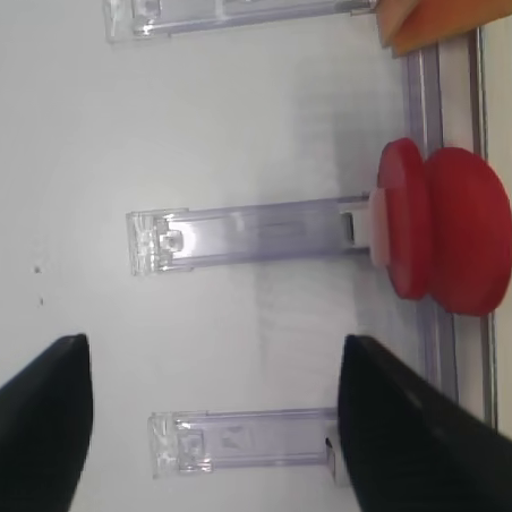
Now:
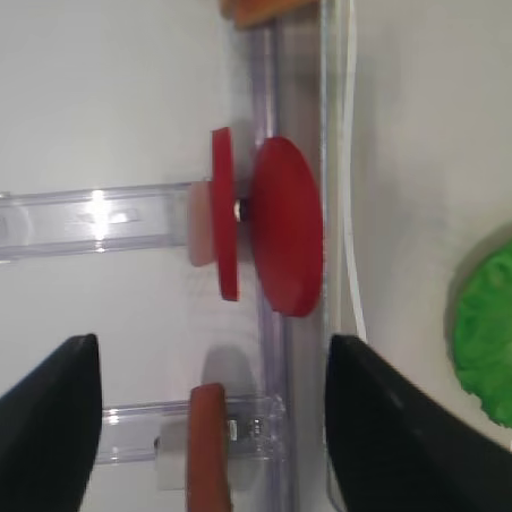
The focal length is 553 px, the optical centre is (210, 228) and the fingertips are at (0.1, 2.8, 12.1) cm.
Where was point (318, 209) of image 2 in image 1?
[509, 207]
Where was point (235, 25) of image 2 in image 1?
[392, 53]
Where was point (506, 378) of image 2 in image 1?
out of view
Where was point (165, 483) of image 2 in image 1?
[340, 481]
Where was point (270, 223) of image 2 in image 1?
[448, 228]
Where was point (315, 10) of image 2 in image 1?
[473, 36]
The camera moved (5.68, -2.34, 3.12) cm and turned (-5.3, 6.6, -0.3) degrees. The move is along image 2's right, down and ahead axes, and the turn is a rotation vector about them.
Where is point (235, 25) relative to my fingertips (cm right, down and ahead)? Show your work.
In image 1: (392, 53)
Lens distortion: small
With the camera's turn undone = (392, 53) rotated by (5.3, -6.6, 0.3) degrees = (330, 2)
Parallax in x = 330 - 235 = 95 px
Pixels from centre = 330 - 210 = 120 px
Depth = (focal length * move right - pixels from centre * move ahead) / parallax = (553 * 5.68 - 120 * 3.12) / 95 = (3141.04 - 374.4) / 95 = 2766.64 / 95 = 29.1 cm
Right of the camera = (x - centre x) * depth / focal length = (235 - 210) * 29.1 / 553 = 1.3 cm
Down from the camera = (y - centre y) * depth / focal length = (25 - 228) * 29.1 / 553 = -10.7 cm
Offset = (right, down, depth) - fingertips = (1.3, -10.7, 29.1) - (0.1, 2.8, 12.1) = (1.2, -13.5, 17.0) cm
Between the fingers? no
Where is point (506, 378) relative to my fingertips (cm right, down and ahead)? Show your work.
In image 1: out of view, so can't triangulate
Estimated depth ~ 29.9 cm
Right of the camera ~ 15.8 cm
Down from the camera ~ 8.0 cm
Offset = (right, down, depth) - fingertips = (15.8, 8.0, 29.9) - (0.1, 2.8, 12.1) = (15.7, 5.2, 17.8) cm
Between the fingers? no
